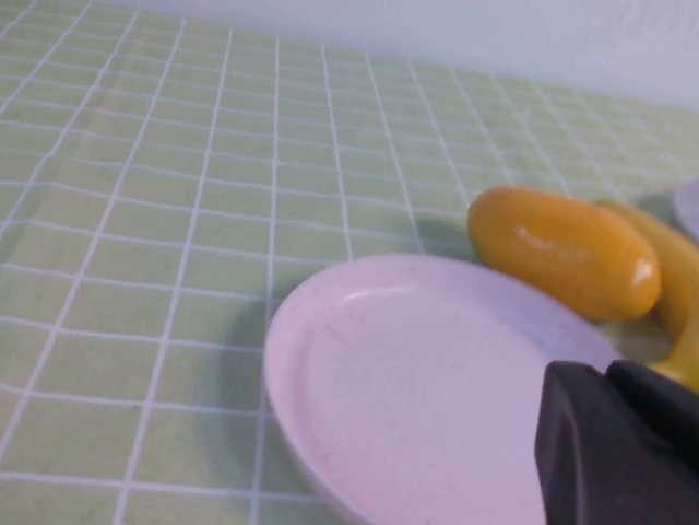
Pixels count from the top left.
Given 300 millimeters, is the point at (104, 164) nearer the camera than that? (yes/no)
no

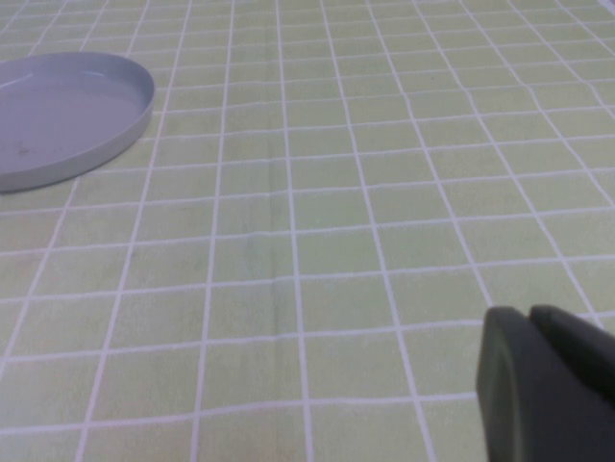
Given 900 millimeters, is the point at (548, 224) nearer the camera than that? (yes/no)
yes

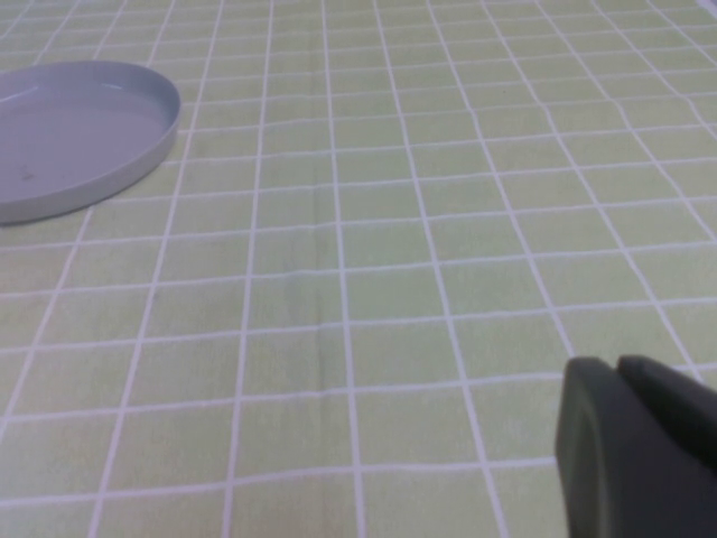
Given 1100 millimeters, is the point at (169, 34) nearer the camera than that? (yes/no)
yes

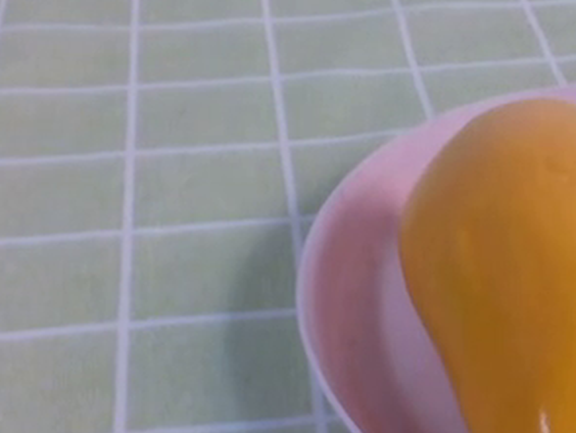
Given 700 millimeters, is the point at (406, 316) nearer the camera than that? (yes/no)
yes

